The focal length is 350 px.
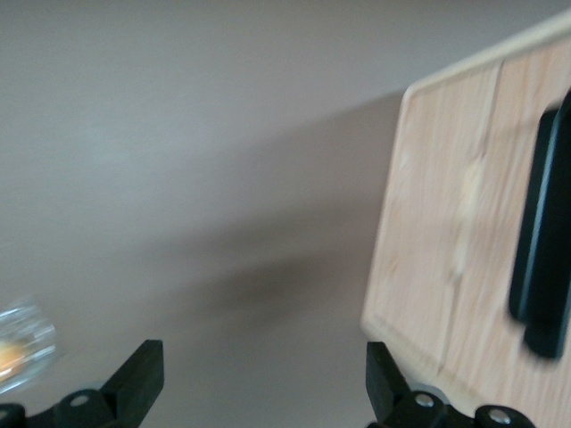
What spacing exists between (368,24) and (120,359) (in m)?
0.533

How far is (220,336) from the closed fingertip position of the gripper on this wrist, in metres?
0.313

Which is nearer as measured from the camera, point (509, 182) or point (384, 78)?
point (509, 182)

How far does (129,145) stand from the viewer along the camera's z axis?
400 mm

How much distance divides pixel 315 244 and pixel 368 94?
217mm

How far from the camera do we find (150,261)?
0.418m

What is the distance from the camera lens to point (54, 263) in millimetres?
391

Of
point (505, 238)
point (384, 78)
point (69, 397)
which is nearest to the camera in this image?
point (69, 397)

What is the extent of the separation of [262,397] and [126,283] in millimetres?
238

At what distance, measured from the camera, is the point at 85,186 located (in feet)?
1.286

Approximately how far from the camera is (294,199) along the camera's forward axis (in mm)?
458

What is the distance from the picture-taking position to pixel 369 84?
468 mm

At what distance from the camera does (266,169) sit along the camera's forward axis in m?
0.444

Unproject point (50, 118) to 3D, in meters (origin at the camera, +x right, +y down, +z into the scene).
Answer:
(-0.260, -0.110, 0.376)

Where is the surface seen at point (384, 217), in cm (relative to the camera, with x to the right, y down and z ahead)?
(13.3, -0.2, 48.1)

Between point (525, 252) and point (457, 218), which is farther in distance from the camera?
point (457, 218)

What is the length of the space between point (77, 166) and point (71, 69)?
104 millimetres

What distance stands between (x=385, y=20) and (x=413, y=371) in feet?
1.457

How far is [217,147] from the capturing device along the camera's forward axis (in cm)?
42.6

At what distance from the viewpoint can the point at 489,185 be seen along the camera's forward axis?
31.2cm

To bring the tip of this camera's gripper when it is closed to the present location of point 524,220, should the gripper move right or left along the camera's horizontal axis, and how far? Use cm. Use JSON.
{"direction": "right", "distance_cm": 18.3}

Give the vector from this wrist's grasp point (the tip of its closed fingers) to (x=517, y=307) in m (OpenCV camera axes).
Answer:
(0.179, 0.012, 0.086)

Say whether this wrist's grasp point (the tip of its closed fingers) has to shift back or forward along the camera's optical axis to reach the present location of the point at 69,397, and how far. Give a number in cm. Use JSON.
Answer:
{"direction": "back", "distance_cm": 6.3}

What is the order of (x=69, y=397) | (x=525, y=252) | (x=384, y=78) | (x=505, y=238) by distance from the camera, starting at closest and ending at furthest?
1. (x=69, y=397)
2. (x=525, y=252)
3. (x=505, y=238)
4. (x=384, y=78)

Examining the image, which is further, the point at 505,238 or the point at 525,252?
the point at 505,238

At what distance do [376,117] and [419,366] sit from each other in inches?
12.47

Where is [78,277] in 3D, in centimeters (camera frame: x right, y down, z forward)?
(-24.3, 6.8, 39.9)
